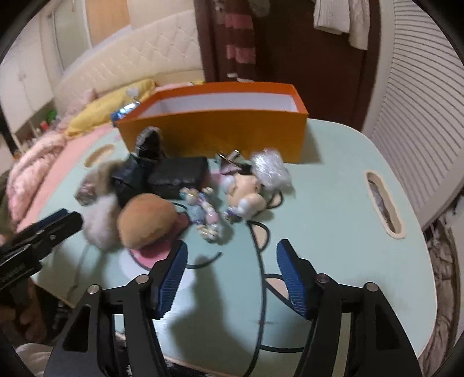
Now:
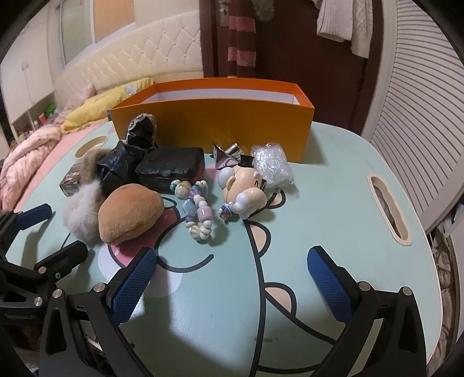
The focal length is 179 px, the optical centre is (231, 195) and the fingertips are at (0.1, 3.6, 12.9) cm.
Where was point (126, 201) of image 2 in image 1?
[144, 211]
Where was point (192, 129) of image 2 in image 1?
[196, 136]
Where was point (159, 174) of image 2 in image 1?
[169, 184]
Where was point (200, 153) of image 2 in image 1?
[204, 162]
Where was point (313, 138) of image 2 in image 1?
[310, 137]
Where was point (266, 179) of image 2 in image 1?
[265, 184]
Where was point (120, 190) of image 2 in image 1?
[137, 201]
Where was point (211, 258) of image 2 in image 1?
[219, 255]
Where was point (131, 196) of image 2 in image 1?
[148, 206]
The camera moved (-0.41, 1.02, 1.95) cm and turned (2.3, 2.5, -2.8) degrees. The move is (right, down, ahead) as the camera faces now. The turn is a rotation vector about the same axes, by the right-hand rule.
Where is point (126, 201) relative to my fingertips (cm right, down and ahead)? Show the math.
Match in image 1: (144, 211)
Lens distortion: large, but it has little effect on this depth
Without the rotation = (144, 211) rotated by (-2.3, -2.5, 2.8) degrees = (133, 214)
Shift in y = 214 - 201 = 13 px
Pixels from centre = 214 - 195 = 19 px
Depth = (focal length × move down - pixels from centre × move ahead) / shift = (179 × 1.02 - 19 × 1.95) / 13 = (182.58 - 37.05) / 13 = 145.53 / 13 = 11.2 cm
Right of the camera ≈ -7.6 cm
Down from the camera ≈ 0.4 cm
Offset = (right, down, depth) - fingertips = (-7.6, 0.4, 11.2) - (0.1, 3.6, 12.9) = (-7.7, -3.2, -1.7) cm
Would the fingertips close on that exact spot? no
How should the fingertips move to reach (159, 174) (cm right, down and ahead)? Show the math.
Match in image 1: (169, 184)
Lens distortion: small
Without the rotation = (169, 184) rotated by (-2.3, -2.5, 2.8) degrees = (161, 188)
Shift in y = 188 - 174 = 14 px
Pixels from centre = 188 - 195 = -7 px
Depth = (focal length × move down - pixels from centre × move ahead) / shift = (179 × 1.02 - (-7) × 1.95) / 14 = (182.58 - (-13.65)) / 14 = 196.23 / 14 = 14.0 cm
Right of the camera ≈ -6.1 cm
Down from the camera ≈ -1.8 cm
Offset = (right, down, depth) - fingertips = (-6.1, -1.8, 14.0) - (0.1, 3.6, 12.9) = (-6.2, -5.4, 1.1) cm
Would the fingertips close on that exact spot? no
